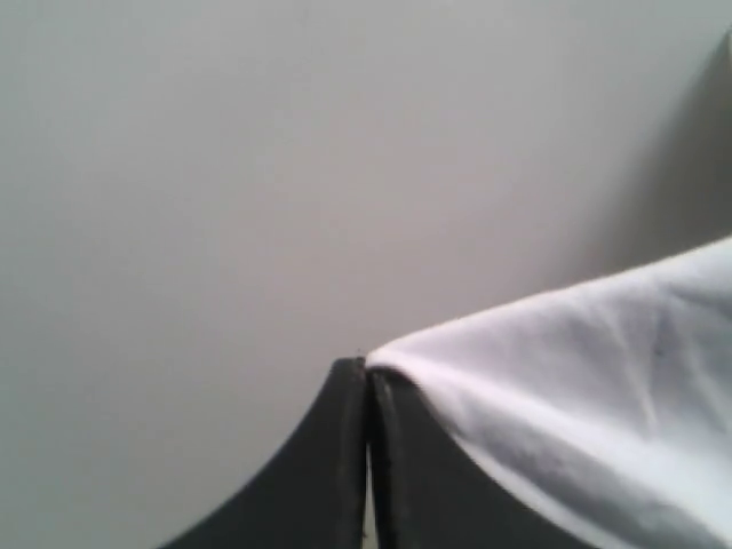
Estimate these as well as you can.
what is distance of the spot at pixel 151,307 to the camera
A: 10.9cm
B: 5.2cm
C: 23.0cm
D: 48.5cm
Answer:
D
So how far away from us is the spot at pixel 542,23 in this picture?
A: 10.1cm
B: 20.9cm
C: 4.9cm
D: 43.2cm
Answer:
D
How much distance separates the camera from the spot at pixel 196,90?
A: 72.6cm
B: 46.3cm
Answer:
B
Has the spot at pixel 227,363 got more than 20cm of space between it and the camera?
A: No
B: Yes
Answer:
B
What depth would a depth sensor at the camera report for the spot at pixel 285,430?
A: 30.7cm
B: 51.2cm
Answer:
B
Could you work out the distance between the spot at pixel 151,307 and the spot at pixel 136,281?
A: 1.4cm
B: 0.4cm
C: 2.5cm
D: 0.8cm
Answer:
C
